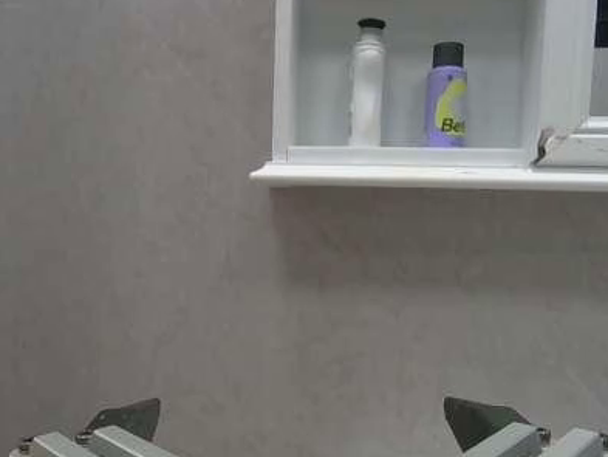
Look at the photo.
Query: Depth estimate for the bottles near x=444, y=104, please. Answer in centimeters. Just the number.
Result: 69.1
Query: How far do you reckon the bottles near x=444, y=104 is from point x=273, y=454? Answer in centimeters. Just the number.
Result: 48.3
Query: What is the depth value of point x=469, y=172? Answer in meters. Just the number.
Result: 0.635
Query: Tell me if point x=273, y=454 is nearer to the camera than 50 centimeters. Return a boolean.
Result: false
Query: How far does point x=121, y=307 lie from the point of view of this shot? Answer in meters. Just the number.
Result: 0.792
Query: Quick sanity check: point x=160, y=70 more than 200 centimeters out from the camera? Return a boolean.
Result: false
